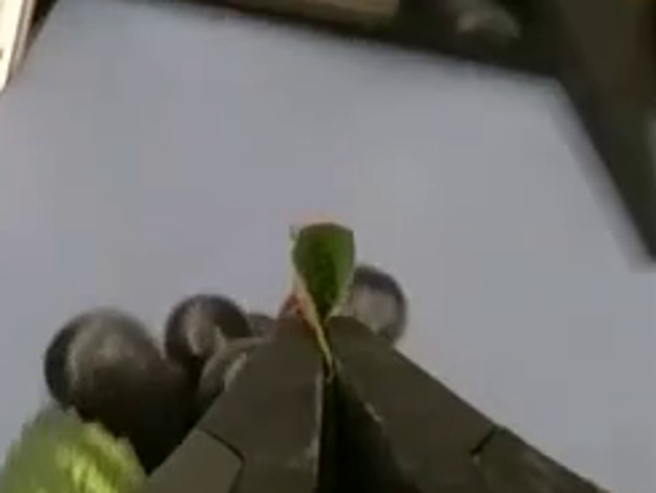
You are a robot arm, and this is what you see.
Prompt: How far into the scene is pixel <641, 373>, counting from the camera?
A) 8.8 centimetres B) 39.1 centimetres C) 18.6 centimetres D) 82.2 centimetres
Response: B) 39.1 centimetres

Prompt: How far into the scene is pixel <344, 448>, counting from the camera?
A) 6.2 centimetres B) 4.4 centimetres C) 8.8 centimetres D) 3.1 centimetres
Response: C) 8.8 centimetres

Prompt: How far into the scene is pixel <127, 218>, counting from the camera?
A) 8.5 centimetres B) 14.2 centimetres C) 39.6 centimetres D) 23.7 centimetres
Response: C) 39.6 centimetres

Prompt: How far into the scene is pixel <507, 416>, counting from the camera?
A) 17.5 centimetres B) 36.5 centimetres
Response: B) 36.5 centimetres

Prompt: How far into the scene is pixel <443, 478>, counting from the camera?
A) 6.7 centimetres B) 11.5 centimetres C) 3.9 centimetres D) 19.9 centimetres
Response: A) 6.7 centimetres

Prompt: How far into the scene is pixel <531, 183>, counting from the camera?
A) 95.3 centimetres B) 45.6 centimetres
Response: B) 45.6 centimetres

